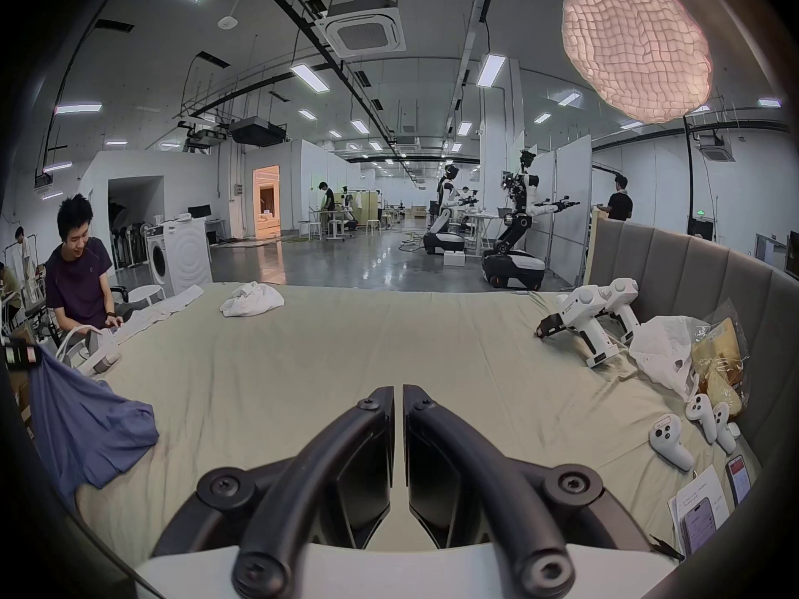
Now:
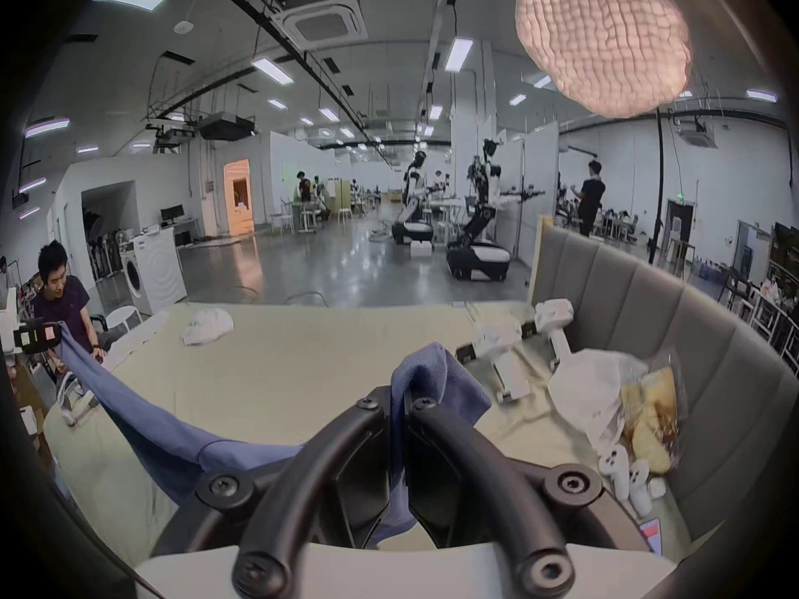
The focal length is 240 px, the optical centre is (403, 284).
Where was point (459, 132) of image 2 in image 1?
[487, 149]
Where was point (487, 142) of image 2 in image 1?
[524, 152]
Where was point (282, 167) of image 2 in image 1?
[311, 176]
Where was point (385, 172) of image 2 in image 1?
[409, 189]
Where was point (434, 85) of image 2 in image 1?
[463, 102]
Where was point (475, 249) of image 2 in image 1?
[513, 257]
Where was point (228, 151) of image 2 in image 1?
[258, 157]
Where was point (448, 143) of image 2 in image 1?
[474, 160]
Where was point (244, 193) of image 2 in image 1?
[271, 200]
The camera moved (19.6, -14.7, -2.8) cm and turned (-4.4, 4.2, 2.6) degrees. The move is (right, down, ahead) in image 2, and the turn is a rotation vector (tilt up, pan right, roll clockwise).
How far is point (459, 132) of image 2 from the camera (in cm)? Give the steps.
Same point in image 1: (487, 149)
Lens distortion: too large to triangulate
Depth ~ 486.2 cm
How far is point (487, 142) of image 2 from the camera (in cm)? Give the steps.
Same point in image 1: (524, 152)
Lens distortion: too large to triangulate
Depth ~ 216.7 cm
